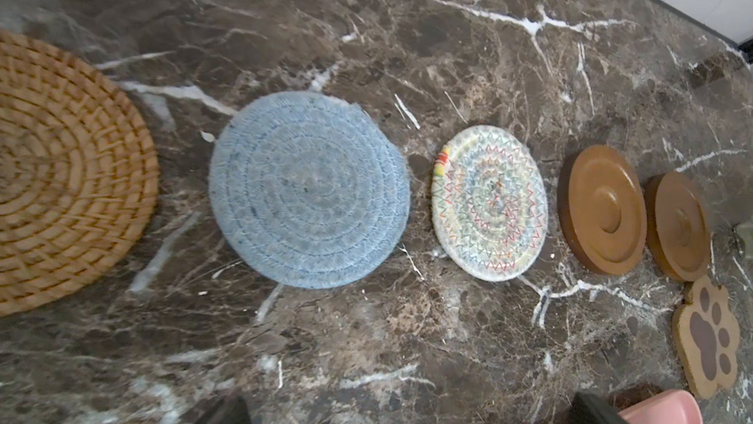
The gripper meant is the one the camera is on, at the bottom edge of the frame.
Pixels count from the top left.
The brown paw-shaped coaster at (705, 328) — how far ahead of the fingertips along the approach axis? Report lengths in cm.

About 20 centimetres.

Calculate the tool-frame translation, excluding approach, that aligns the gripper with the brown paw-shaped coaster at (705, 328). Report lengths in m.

The gripper should go 0.32 metres right and 0.15 metres down.

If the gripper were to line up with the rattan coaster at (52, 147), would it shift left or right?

Left for the rattan coaster at (52, 147).

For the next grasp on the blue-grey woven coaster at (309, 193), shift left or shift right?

The blue-grey woven coaster at (309, 193)? left.

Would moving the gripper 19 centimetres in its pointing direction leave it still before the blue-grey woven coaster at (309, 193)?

No

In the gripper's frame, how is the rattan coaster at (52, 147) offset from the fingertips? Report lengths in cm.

In the gripper's own frame, the offset from the fingertips to the rattan coaster at (52, 147) is 15 centimetres left, 6 centimetres up and 8 centimetres forward.

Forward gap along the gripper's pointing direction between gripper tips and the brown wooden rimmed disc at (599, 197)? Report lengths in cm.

Looks like 21 centimetres.

